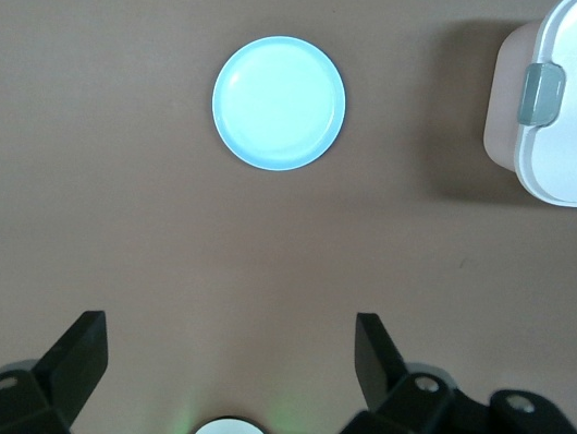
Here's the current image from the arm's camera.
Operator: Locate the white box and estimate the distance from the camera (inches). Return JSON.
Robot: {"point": [564, 144], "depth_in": 17.9}
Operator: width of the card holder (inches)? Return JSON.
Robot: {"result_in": null}
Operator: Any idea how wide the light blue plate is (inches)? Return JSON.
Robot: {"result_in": 7.4}
